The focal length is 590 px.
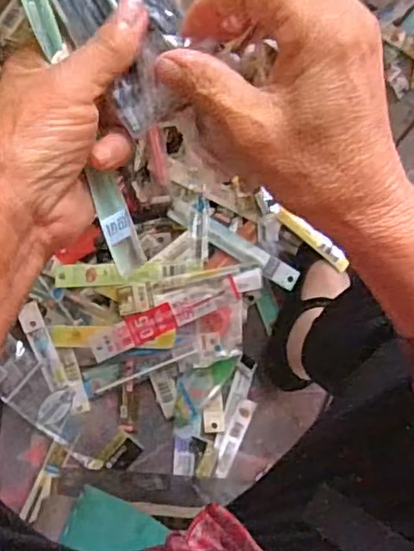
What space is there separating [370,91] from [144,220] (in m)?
0.498

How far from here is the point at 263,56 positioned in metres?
0.256

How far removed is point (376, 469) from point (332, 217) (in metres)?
0.193

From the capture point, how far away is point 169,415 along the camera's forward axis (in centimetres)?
73.5

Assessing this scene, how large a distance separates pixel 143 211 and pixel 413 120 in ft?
1.314

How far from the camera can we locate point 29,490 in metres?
0.685

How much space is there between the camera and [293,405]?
79.2 centimetres

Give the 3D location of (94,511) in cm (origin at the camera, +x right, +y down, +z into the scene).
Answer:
(-9.4, 19.7, 47.1)

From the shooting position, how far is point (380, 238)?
258 mm

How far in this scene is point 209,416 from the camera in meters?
0.747

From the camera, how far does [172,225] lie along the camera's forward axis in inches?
28.57

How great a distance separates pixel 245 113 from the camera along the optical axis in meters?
0.249

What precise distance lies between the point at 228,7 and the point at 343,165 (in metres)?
0.081

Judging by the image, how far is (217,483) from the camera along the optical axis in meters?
0.737

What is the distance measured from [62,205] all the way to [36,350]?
1.570 ft

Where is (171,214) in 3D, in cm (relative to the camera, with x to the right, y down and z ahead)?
(-4.7, -7.1, 71.1)

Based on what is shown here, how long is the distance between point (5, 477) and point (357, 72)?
624 millimetres

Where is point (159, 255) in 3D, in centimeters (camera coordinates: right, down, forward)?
(-6.1, -2.2, 71.9)
